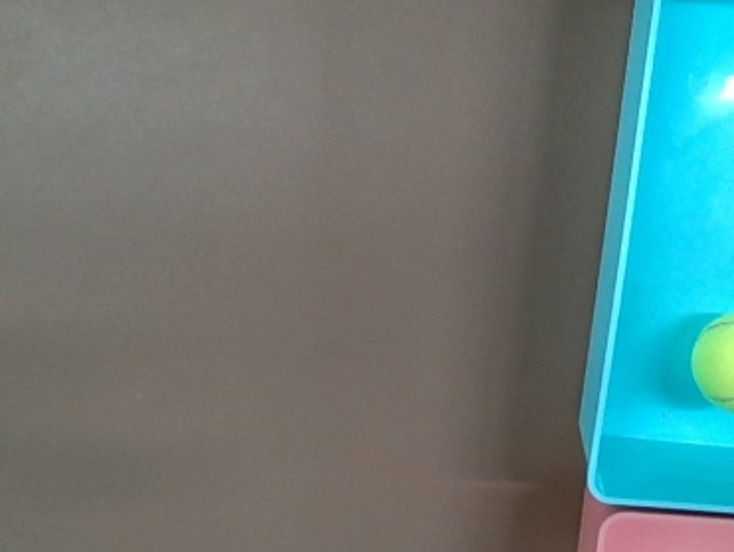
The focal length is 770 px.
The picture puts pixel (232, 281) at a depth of 53.8 centimetres.
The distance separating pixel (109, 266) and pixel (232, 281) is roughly 8.4 centimetres.
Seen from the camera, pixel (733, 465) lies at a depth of 47.8 centimetres.
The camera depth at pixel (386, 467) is 54.0 centimetres.
